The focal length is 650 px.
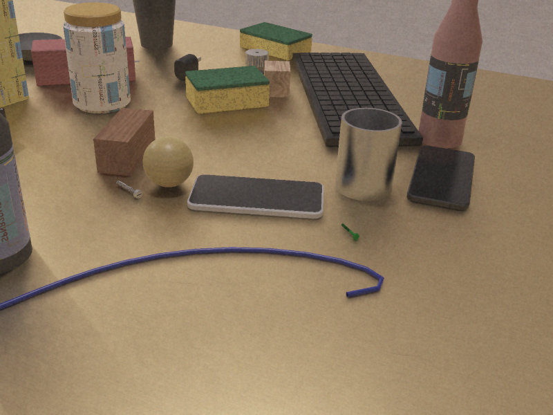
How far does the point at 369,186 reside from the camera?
716 millimetres

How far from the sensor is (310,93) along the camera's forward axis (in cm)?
97.1

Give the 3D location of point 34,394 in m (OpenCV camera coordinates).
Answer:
(-0.175, 0.135, 0.466)

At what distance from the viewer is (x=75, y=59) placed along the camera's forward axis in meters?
0.870

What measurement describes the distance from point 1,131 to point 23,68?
0.426 meters

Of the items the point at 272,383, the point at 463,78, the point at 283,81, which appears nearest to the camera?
the point at 272,383

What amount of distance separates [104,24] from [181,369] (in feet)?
1.753

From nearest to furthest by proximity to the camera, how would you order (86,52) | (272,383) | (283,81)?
(272,383) → (86,52) → (283,81)

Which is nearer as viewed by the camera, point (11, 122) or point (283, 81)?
point (11, 122)

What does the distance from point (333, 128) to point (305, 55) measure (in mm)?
314

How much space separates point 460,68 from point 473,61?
0.065ft

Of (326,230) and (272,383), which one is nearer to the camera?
(272,383)

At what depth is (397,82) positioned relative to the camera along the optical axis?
3.504 feet

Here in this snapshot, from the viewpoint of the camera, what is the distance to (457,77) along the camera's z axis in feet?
2.638

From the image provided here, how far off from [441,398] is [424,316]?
0.093m

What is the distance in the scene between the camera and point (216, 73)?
37.44 inches

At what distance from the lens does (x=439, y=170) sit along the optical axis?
2.557ft

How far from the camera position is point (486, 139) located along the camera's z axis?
0.884m

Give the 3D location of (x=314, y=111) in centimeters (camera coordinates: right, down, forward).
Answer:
(5.5, -13.8, 92.1)

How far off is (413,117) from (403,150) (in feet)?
0.381

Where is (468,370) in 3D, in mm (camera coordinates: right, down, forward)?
(150, 127, 503)

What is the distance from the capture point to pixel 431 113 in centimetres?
84.0
